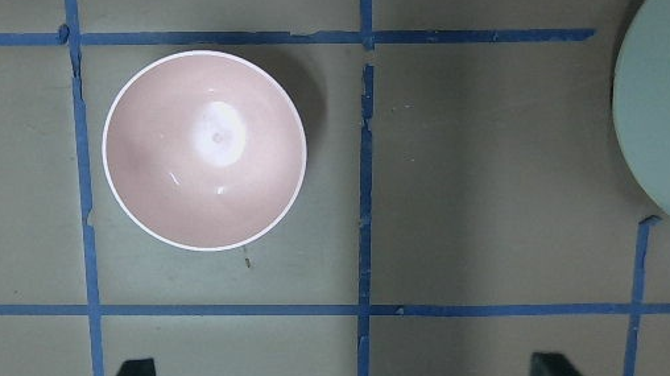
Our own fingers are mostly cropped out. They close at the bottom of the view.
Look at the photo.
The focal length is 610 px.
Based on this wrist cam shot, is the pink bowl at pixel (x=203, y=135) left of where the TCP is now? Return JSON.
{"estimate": true}
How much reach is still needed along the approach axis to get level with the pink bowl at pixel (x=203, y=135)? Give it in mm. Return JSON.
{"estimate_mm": 352}
